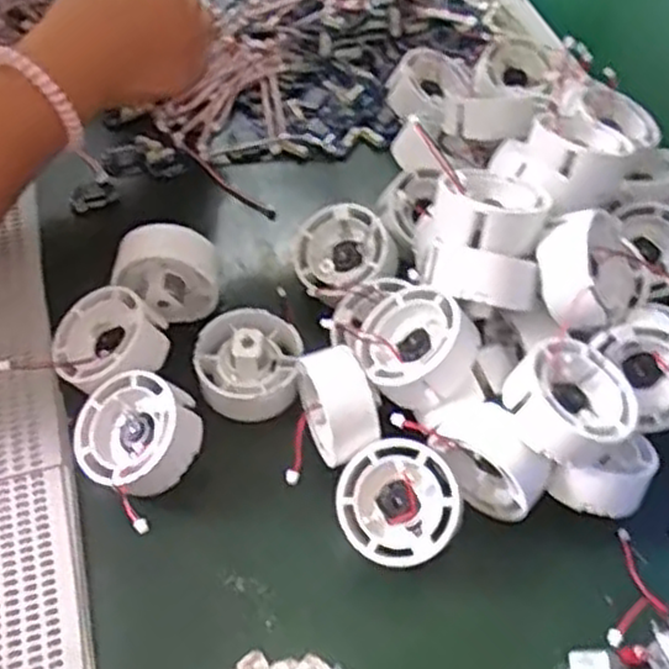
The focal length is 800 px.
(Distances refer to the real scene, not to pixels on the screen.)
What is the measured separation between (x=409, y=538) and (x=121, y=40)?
318mm

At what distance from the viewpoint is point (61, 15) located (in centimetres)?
44.4

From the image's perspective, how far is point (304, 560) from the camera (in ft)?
1.25

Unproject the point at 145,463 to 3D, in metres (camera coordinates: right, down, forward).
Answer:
(-0.086, 0.059, 0.367)

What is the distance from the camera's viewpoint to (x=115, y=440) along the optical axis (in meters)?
0.39

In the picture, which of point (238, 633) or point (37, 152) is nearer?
point (238, 633)

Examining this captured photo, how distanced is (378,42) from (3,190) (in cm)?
28.1

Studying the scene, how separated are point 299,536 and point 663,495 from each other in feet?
0.60

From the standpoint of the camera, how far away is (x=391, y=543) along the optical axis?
36.3 centimetres

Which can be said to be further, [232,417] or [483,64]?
[483,64]

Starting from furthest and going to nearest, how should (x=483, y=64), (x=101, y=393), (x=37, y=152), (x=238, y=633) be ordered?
(x=483, y=64), (x=37, y=152), (x=101, y=393), (x=238, y=633)

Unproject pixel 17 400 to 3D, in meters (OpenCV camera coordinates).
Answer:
(-0.162, 0.034, 0.415)

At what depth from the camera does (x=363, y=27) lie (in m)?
0.58

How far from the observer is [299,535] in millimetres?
384

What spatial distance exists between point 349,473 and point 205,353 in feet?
0.35

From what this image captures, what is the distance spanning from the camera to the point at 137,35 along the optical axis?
463 millimetres

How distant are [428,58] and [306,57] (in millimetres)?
91

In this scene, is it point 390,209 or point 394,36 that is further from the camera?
point 394,36

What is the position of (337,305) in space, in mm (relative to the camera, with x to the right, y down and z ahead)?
(2, -16, 433)

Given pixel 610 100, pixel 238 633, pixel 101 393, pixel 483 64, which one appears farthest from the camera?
pixel 483 64

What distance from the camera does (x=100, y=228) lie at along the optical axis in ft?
1.64

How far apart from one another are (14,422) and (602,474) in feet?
0.94

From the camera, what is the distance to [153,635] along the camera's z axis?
35.4 cm
